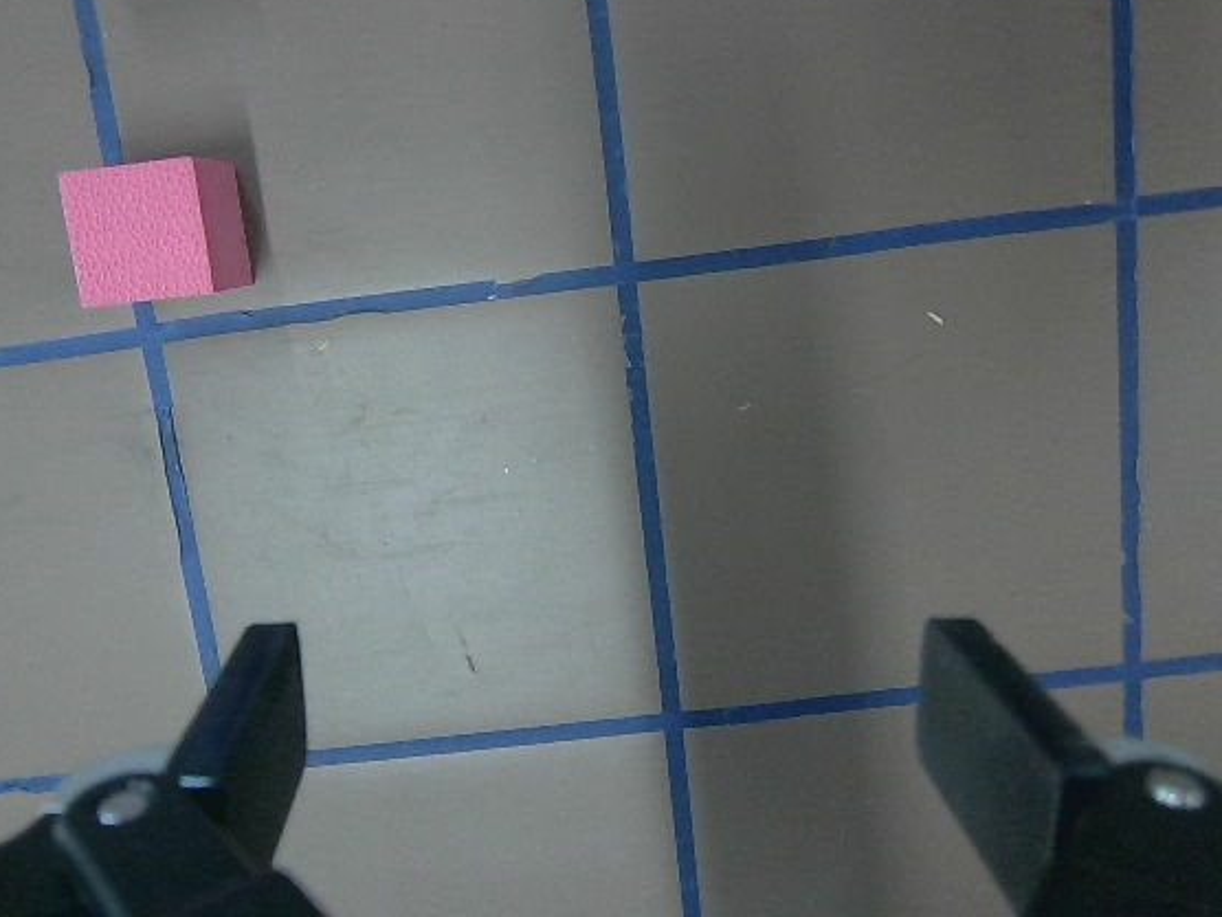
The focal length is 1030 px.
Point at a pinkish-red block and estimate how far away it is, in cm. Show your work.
Pixel: (154, 225)
Endpoints: (71, 242), (243, 219)
Size in the image = √((243 − 71)² + (242 − 219)²) = 174 px
True size ≈ 7.8 cm
Distance from the camera = focal length × true size ÷ size in the image = 1030 × 7.8 ÷ 174 = 46.2 cm
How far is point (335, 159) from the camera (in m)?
0.50
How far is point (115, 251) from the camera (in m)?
0.45
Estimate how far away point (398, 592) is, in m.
0.54
